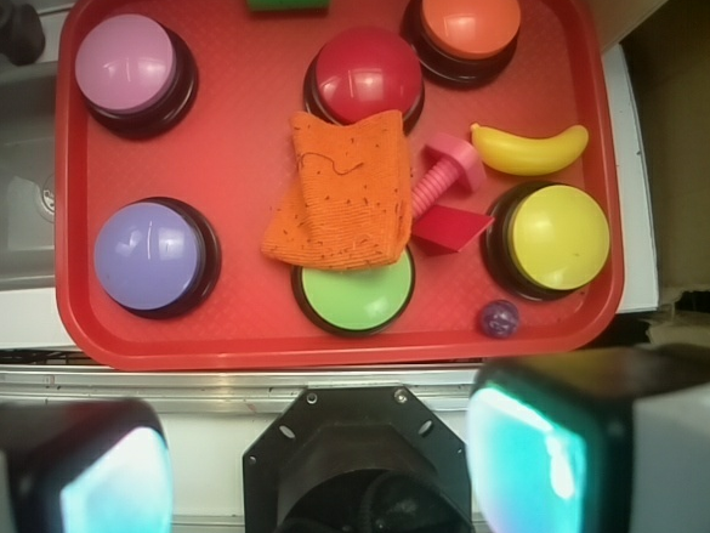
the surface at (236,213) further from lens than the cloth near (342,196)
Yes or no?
yes
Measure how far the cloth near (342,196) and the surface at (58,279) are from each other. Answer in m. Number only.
0.209
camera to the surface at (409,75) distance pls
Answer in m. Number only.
0.269
